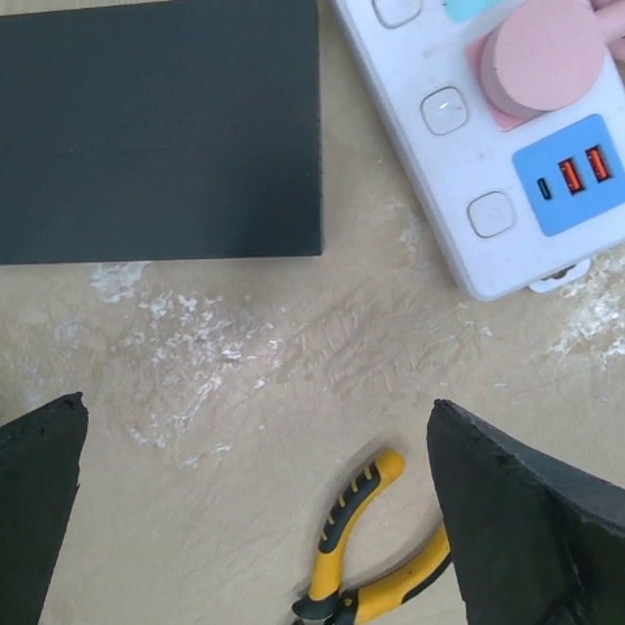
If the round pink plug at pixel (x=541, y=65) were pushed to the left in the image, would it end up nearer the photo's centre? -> yes
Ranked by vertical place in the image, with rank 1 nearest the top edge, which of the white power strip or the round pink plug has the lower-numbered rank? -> the round pink plug
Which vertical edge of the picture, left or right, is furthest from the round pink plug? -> left
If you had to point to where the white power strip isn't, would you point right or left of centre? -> left
